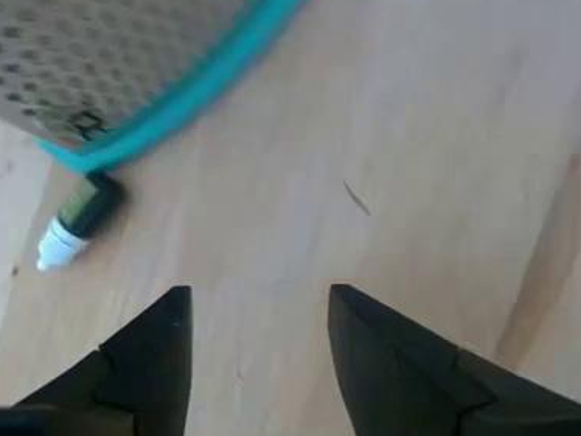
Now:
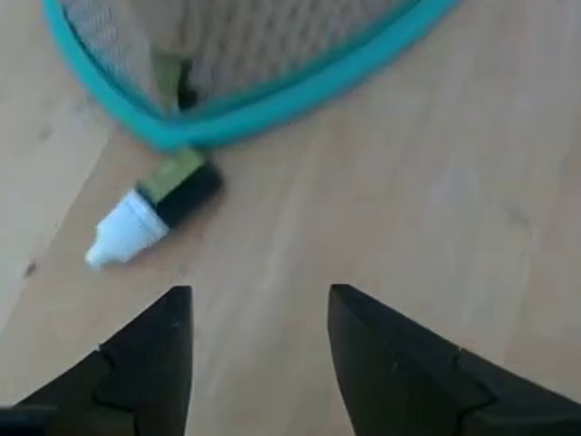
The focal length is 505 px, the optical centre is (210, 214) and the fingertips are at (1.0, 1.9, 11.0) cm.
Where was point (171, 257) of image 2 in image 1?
[98, 257]
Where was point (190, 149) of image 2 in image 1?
[95, 174]
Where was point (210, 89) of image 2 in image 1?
[103, 121]
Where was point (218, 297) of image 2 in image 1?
[132, 288]
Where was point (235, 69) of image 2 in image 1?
[119, 101]
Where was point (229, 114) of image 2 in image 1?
[125, 136]
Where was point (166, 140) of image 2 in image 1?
[83, 164]
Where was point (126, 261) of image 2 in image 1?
[66, 264]
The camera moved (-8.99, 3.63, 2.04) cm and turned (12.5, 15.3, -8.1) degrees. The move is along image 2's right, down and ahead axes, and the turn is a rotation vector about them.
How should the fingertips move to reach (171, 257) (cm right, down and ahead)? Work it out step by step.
Same point in image 1: (98, 257)
Lens distortion: small
With the camera's turn undone = (98, 257) rotated by (-12.5, -15.3, 8.1) degrees = (-80, 354)
Shift in x = -80 - 171 = -251 px
Pixels from centre = -80 - 210 = -290 px
Depth = (focal length × move right - pixels from centre × move ahead) / shift = (505 × (-8.99) - (-290) × 2.04) / (-251) = (-4539.95 - (-591.6)) / (-251) = -3948.35 / (-251) = 15.7 cm
Right of the camera = (x - centre x) × depth / focal length = (171 - 210) × 15.7 / 505 = -1.2 cm
Down from the camera = (y - centre y) × depth / focal length = (257 - 214) × 15.7 / 505 = 1.3 cm
Offset = (right, down, depth) - fingertips = (-1.2, 1.3, 15.7) - (1.0, 1.9, 11.0) = (-2.2, -0.6, 4.7) cm
Is that point where the fingertips would close? no
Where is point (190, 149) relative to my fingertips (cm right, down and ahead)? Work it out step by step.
Same point in image 1: (95, 174)
Lens distortion: small
With the camera's turn undone = (95, 174) rotated by (-12.5, -15.3, 8.1) degrees = (-61, 259)
Shift in x = -61 - 190 = -251 px
Pixels from centre = -61 - 210 = -271 px
Depth = (focal length × move right - pixels from centre × move ahead) / shift = (505 × (-8.99) - (-271) × 2.04) / (-251) = (-4539.95 - (-552.84)) / (-251) = -3987.11 / (-251) = 15.9 cm
Right of the camera = (x - centre x) × depth / focal length = (190 - 210) × 15.9 / 505 = -0.6 cm
Down from the camera = (y - centre y) × depth / focal length = (149 - 214) × 15.9 / 505 = -2.0 cm
Offset = (right, down, depth) - fingertips = (-0.6, -2.0, 15.9) - (1.0, 1.9, 11.0) = (-1.6, -3.9, 4.9) cm
Is that point where the fingertips would close? no
